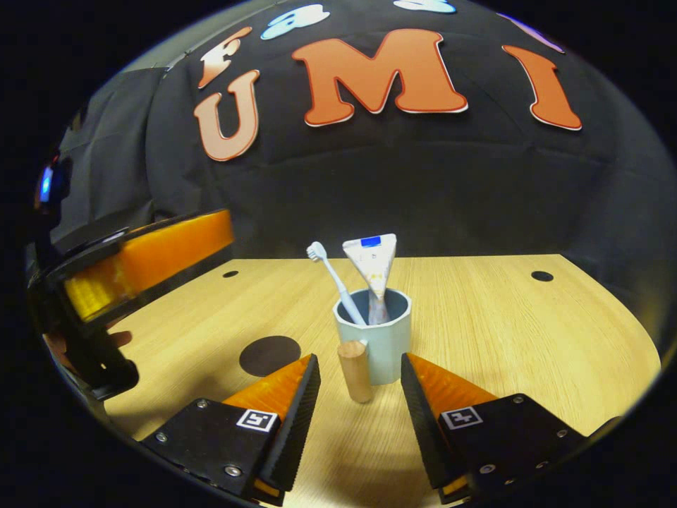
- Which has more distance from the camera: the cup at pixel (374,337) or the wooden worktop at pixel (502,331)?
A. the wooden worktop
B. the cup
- A.
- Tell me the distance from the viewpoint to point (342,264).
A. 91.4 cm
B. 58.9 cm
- B.
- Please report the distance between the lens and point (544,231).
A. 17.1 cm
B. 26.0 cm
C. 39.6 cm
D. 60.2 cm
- C.
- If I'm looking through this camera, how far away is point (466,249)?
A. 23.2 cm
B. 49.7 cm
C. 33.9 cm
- B.
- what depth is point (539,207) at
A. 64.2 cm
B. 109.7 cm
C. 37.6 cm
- C.
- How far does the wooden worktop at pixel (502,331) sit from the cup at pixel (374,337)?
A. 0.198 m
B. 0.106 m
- A.
